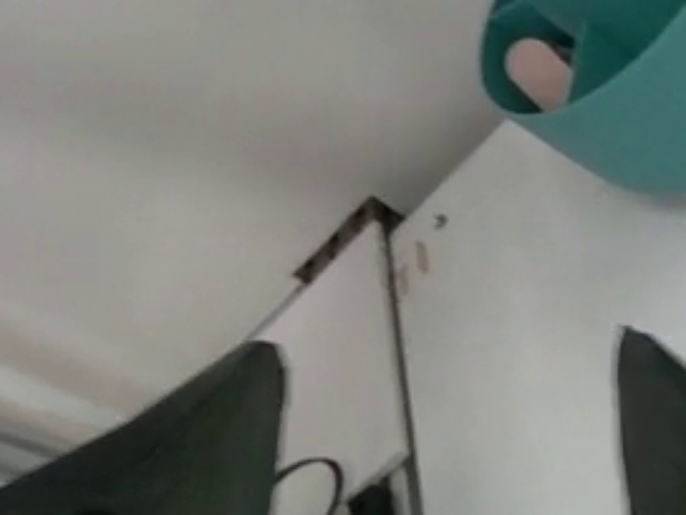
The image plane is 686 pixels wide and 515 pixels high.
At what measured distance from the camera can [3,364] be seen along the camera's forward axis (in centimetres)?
78.5

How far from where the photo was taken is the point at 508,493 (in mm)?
449

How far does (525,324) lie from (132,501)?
0.415m

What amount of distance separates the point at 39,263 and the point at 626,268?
1.424 feet

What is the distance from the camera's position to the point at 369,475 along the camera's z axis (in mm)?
546

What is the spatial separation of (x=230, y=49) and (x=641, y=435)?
1.691 ft

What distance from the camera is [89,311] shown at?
75.3cm

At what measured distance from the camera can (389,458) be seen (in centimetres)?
53.9

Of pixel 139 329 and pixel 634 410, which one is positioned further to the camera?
pixel 139 329

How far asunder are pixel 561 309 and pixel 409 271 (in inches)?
6.03

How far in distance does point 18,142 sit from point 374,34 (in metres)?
0.235

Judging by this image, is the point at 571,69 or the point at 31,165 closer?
the point at 571,69

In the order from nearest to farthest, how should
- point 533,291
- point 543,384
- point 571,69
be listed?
point 571,69 → point 543,384 → point 533,291

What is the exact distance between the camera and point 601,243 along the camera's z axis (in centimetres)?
46.8

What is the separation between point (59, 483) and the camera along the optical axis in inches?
3.74

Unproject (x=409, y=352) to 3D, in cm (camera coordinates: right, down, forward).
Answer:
(3.9, 5.4, 57.2)

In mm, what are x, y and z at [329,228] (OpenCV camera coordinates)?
(-8, -20, 701)

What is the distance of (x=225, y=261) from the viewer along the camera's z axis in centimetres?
72.1

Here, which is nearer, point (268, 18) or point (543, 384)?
point (543, 384)

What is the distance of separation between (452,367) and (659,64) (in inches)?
9.14

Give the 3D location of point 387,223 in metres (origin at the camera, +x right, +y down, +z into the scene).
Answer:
(0.031, -0.023, 0.670)

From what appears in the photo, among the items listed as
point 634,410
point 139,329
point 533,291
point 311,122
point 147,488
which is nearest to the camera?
point 147,488

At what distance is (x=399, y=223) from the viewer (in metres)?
0.676
